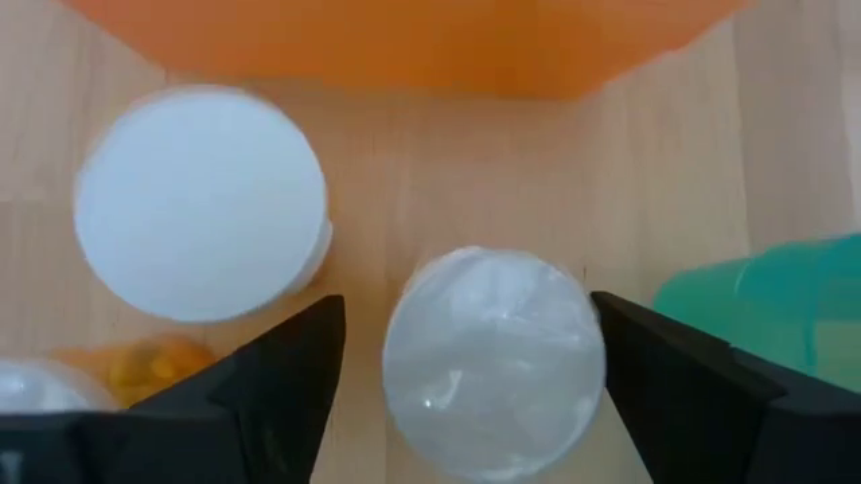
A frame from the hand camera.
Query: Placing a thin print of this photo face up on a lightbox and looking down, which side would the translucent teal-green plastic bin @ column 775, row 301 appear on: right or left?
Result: Right
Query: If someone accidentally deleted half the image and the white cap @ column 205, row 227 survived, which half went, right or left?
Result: Right
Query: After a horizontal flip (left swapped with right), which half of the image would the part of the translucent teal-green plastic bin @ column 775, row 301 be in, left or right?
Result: Left
